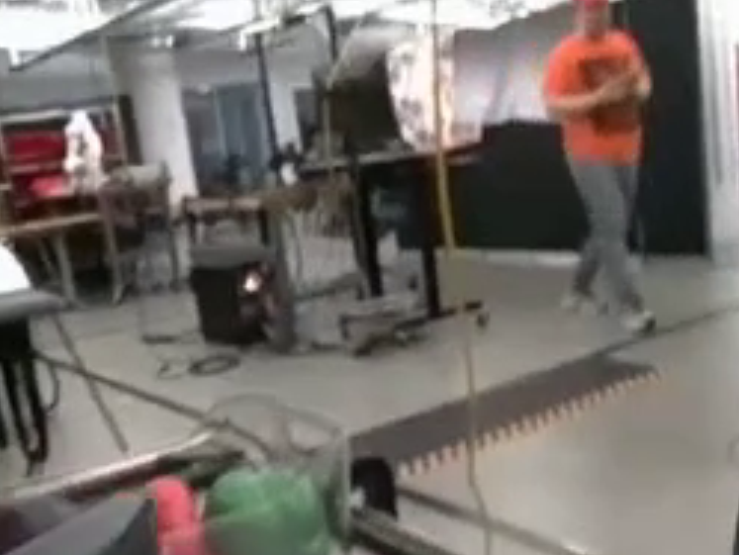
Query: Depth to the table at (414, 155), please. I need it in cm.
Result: about 562.4 cm
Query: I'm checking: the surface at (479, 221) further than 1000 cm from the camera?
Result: no
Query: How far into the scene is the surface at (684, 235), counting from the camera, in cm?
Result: about 604.7 cm
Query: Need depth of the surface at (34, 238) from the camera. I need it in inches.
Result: about 221.3 in
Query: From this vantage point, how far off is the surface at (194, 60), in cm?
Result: about 578.9 cm
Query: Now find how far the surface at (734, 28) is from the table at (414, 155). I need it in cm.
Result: about 206.6 cm
